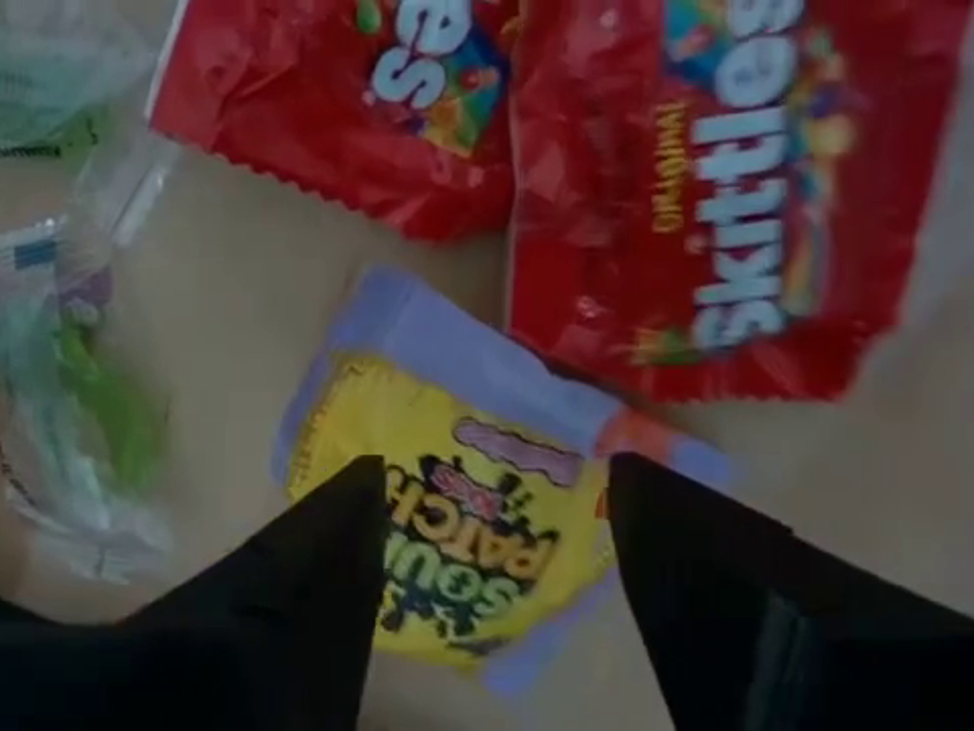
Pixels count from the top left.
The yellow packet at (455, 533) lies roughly 1.3 cm from the fingertips.
